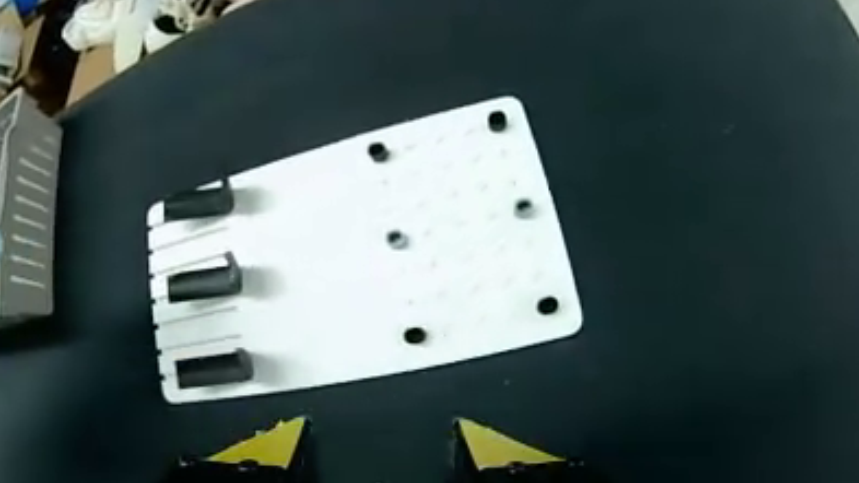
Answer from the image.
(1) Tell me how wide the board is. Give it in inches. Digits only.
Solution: 6.2
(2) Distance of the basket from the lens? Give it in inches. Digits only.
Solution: 13.3
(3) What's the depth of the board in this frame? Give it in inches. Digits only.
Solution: 11.6
